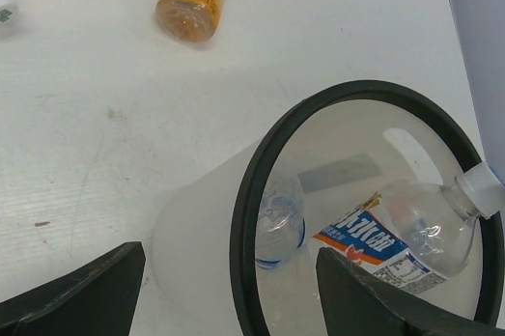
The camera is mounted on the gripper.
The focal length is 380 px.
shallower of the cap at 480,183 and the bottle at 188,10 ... the cap
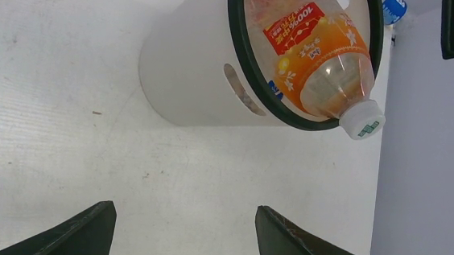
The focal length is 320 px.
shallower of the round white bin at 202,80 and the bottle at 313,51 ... the bottle
